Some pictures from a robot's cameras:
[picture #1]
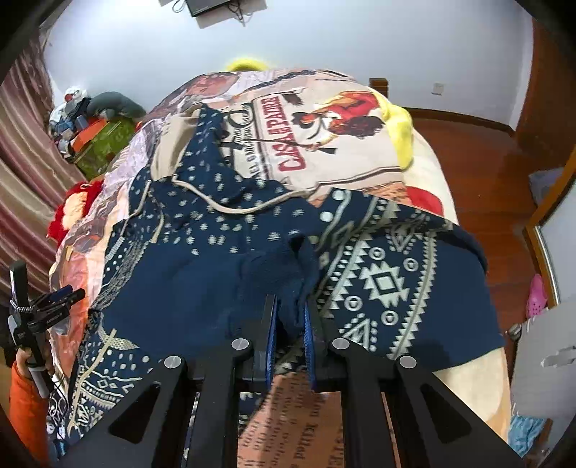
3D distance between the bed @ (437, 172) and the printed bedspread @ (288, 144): 29 centimeters.
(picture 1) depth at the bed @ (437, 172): 34 centimeters.
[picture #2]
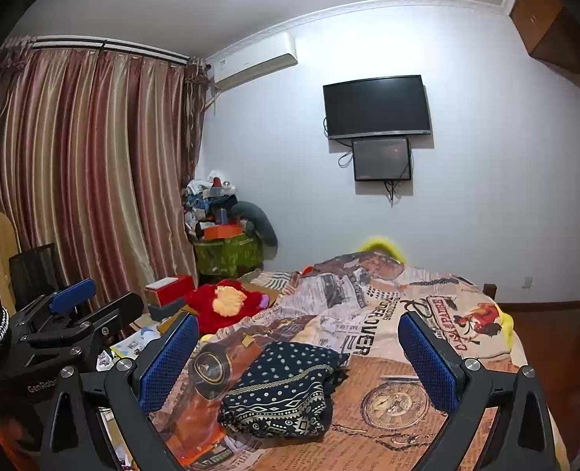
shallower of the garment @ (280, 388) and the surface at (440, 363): The surface at (440, 363).
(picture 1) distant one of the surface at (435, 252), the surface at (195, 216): The surface at (195, 216).
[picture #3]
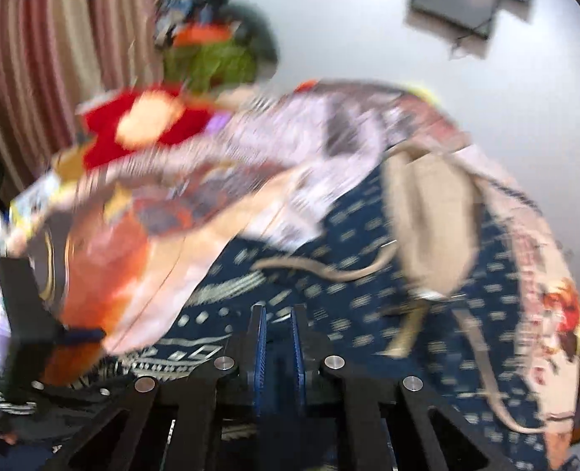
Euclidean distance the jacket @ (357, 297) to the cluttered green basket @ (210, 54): 141 centimeters.
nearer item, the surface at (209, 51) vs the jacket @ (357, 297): The jacket @ (357, 297).
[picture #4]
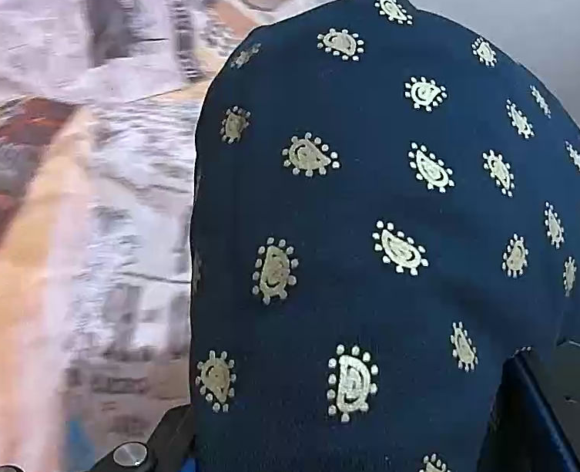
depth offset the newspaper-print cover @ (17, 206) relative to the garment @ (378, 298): 23 centimeters.
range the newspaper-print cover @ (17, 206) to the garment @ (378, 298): 32 centimeters.
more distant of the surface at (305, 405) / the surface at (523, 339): The surface at (523, 339).
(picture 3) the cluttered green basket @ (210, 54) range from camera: 107 centimeters.
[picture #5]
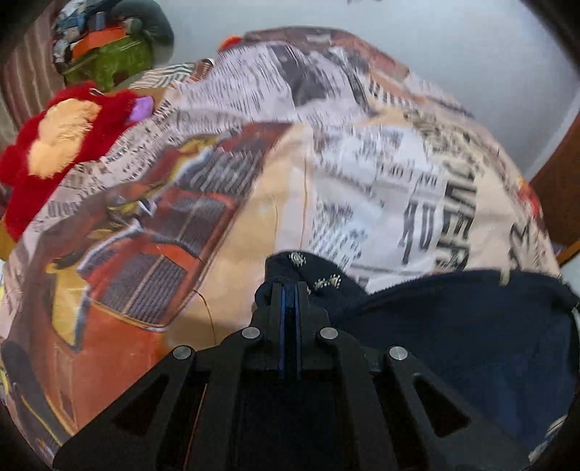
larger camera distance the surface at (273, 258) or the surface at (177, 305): The surface at (273, 258).
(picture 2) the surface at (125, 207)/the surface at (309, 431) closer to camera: The surface at (309, 431).
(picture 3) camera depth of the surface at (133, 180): 28 centimeters.
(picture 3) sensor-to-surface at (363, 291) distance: 23 centimeters.
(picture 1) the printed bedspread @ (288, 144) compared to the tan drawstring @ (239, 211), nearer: The tan drawstring.
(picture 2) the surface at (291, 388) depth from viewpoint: 36 centimeters.
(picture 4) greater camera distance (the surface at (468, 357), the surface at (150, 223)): The surface at (150, 223).
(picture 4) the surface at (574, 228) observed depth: 13 centimeters.
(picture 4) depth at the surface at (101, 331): 34 centimeters.
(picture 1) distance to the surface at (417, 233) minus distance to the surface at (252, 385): 11 centimeters.
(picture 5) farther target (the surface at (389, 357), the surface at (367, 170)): The surface at (367, 170).
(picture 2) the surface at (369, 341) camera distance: 54 centimeters.
